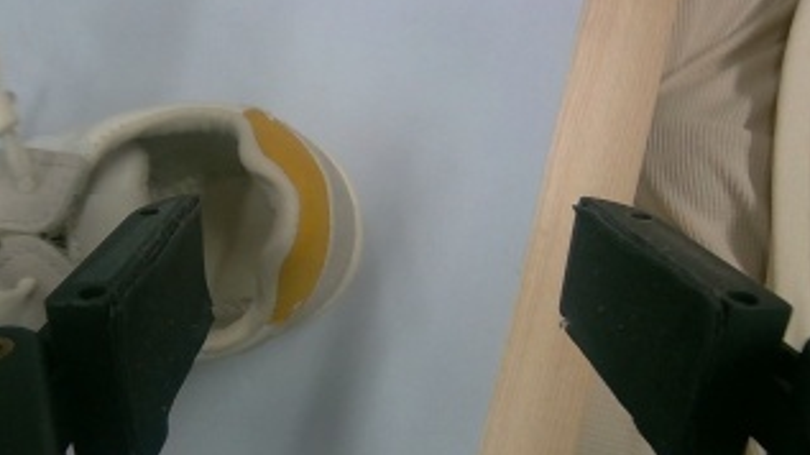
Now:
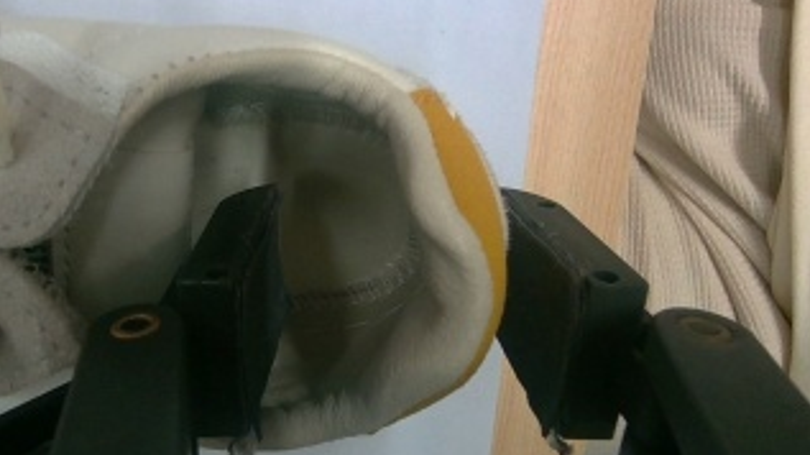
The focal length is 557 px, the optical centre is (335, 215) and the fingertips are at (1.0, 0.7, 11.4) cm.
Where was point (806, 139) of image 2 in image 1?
[786, 231]
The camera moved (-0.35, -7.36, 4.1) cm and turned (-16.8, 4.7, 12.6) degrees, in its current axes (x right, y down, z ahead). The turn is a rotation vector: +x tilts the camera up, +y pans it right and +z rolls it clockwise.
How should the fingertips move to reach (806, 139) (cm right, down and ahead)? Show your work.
Same point in image 1: (786, 231)
Lens distortion: small
Without the rotation = (786, 231) rotated by (16.8, -4.7, -12.6) degrees = (714, -26)
Parallax in y = -26 - 139 = -165 px
Pixels from centre = -26 - 215 = -241 px
Depth = (focal length · move down - pixels from centre · move ahead) / parallax = (557 · (-7.36) - (-241) · 4.1) / (-165) = (-4099.52 - (-988.1)) / (-165) = -3111.42 / (-165) = 18.9 cm
Right of the camera ≈ 16.2 cm
Down from the camera ≈ -2.6 cm
From the fingertips = (right, down, depth) - fingertips = (16.2, -2.6, 18.9) - (1.0, 0.7, 11.4) = (15.2, -3.3, 7.5) cm
If I closed now, would that point be between the fingertips? no
